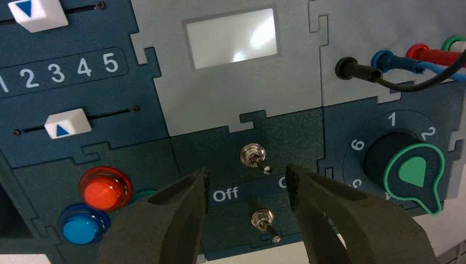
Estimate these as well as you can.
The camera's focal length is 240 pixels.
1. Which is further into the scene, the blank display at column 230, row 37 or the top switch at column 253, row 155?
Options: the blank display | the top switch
the top switch
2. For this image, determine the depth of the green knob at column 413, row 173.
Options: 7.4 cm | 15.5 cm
15.5 cm
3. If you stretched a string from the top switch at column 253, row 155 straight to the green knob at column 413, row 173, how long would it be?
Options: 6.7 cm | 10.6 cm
10.6 cm
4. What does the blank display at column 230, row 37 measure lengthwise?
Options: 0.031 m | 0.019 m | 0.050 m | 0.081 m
0.050 m
